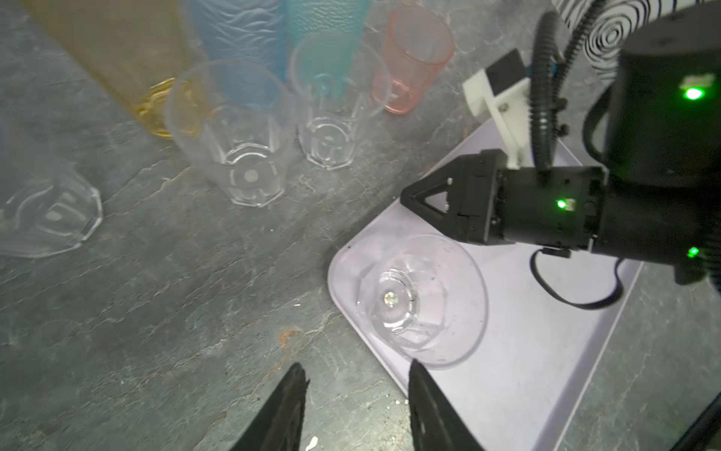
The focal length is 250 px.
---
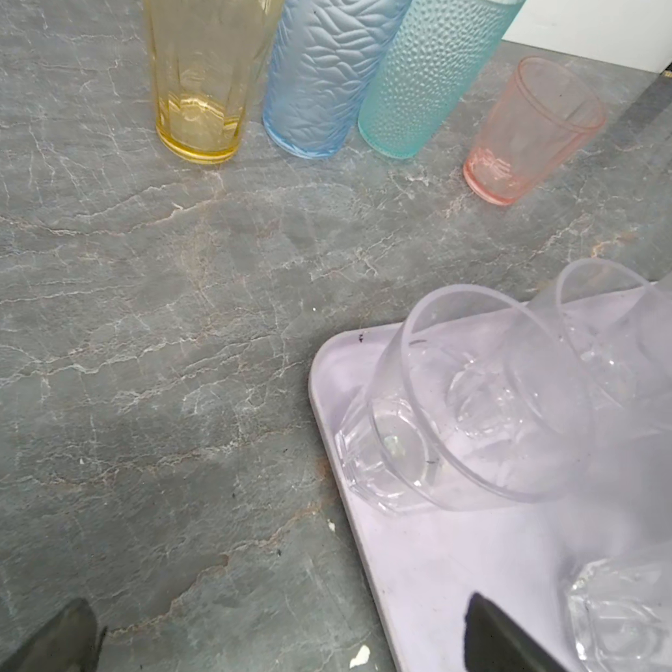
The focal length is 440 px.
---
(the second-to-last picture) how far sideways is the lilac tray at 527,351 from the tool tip 18.6 cm to the right, more or less.
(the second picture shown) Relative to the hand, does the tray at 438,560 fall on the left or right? Should be right.
